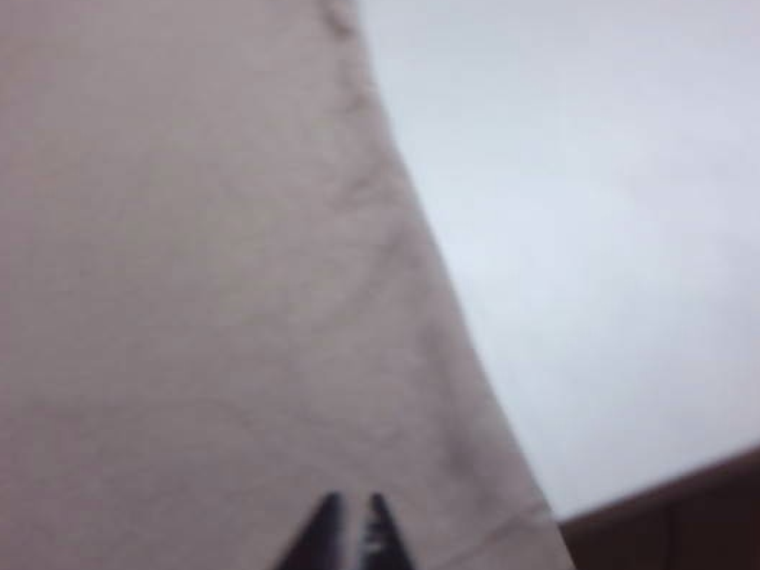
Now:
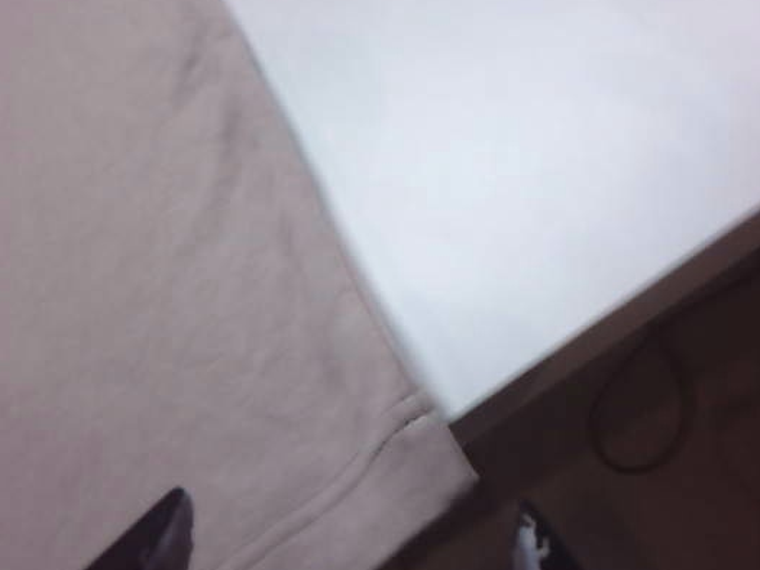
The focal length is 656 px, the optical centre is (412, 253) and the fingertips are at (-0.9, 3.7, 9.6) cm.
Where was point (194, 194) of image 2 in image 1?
[342, 285]
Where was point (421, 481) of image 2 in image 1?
[542, 560]
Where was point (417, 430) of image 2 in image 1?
[539, 519]
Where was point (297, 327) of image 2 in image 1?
[425, 415]
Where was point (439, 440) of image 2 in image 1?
[559, 532]
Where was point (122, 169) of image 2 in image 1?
[269, 245]
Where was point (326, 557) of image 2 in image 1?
out of view
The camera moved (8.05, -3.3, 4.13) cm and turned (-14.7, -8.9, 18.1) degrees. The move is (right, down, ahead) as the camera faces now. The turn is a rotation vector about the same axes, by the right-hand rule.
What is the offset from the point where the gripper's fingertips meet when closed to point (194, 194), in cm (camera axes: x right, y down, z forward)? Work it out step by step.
In image 1: (342, 285)
Lens distortion: small
Corrected for the turn = (342, 285) rotated by (14.7, 8.9, -18.1) degrees = (429, 122)
Shift in x = 429 - 194 = 235 px
Pixels from centre = 429 - 412 = 17 px
Depth = (focal length * move right - pixels from centre * move ahead) / shift = (656 * 8.05 - 17 * 4.13) / 235 = (5280.8 - 70.21) / 235 = 5210.59 / 235 = 22.2 cm
Right of the camera = (x - centre x) * depth / focal length = (194 - 412) * 22.2 / 656 = -7.4 cm
Down from the camera = (y - centre y) * depth / focal length = (194 - 253) * 22.2 / 656 = -2.0 cm
Offset = (right, down, depth) - fingertips = (-7.4, -2.0, 22.2) - (-0.9, 3.7, 9.6) = (-6.5, -5.7, 12.6) cm
Between the fingers? no
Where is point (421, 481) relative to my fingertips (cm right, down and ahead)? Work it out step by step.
In image 1: (542, 560)
Lens distortion: small
Corrected for the turn = (542, 560) rotated by (14.7, 8.9, -18.1) degrees = (700, 317)
Shift in x = 700 - 421 = 279 px
Pixels from centre = 700 - 412 = 288 px
Depth = (focal length * move right - pixels from centre * move ahead) / shift = (656 * 8.05 - 288 * 4.13) / 279 = (5280.8 - 1189.44) / 279 = 4091.36 / 279 = 14.7 cm
Right of the camera = (x - centre x) * depth / focal length = (421 - 412) * 14.7 / 656 = 0.2 cm
Down from the camera = (y - centre y) * depth / focal length = (481 - 253) * 14.7 / 656 = 5.1 cm
Offset = (right, down, depth) - fingertips = (0.2, 5.1, 14.7) - (-0.9, 3.7, 9.6) = (1.1, 1.4, 5.1) cm
Between the fingers? no
